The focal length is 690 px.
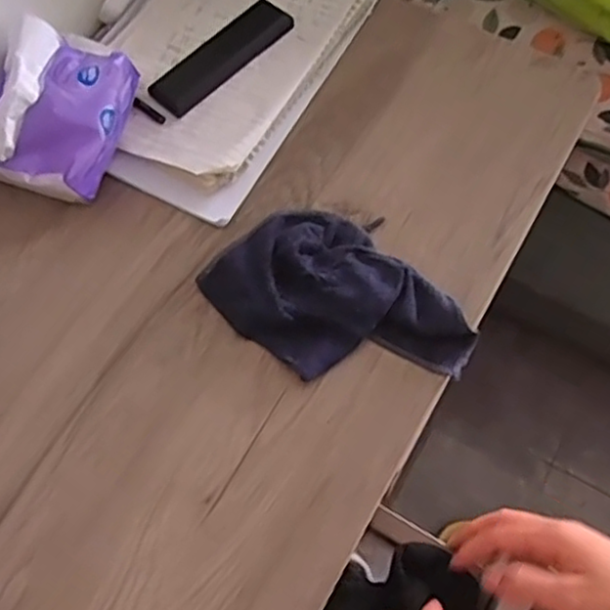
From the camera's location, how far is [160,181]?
562 mm

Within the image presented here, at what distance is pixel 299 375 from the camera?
0.50 meters

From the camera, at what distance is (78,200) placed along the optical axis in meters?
0.55

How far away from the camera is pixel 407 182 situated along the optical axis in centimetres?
55.5

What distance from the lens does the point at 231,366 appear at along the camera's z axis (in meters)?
0.51

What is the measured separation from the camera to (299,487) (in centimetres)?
47.1

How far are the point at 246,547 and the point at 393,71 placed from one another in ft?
1.33

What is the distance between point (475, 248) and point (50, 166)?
331 millimetres

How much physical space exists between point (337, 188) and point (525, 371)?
0.73m

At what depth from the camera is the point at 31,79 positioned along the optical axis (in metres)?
0.51

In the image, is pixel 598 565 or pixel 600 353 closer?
pixel 598 565

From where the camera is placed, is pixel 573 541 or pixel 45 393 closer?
pixel 573 541

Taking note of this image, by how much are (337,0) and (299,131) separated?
0.13 m

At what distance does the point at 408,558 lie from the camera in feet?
1.56

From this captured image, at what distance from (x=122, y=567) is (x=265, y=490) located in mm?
105

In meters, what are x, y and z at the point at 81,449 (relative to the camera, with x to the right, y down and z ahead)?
(-0.157, 0.101, 0.484)

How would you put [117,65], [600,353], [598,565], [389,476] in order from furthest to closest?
[600,353] → [117,65] → [389,476] → [598,565]

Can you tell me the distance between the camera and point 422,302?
501mm

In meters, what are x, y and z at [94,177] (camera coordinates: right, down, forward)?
(-0.170, -0.103, 0.550)

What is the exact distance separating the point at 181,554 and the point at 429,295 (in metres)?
0.25

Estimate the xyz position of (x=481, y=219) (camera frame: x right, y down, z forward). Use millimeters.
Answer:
(138, -67, 544)

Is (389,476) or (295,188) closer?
(389,476)

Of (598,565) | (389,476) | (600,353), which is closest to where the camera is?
(598,565)
